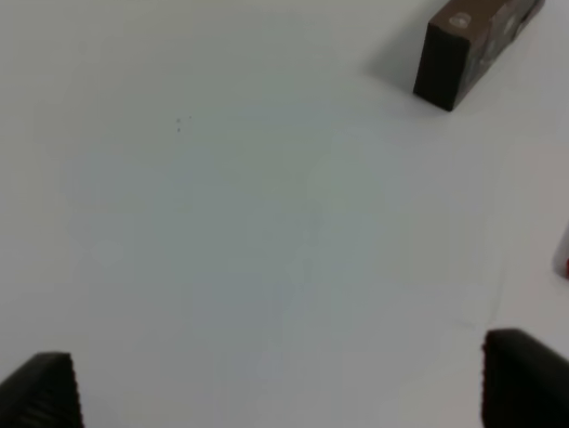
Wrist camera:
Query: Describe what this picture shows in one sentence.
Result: A mostly empty, pale surface is seen between two dark, blurry gripper fingers, with a dark brown block-like object near the top right and a partly cut-off object with a bit of red at the right edge.
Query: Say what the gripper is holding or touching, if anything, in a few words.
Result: Nothing; the gripper is empty.
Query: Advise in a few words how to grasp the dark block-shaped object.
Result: Grip it across its long, parallel sides.
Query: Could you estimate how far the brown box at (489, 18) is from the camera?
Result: about 0.443 m
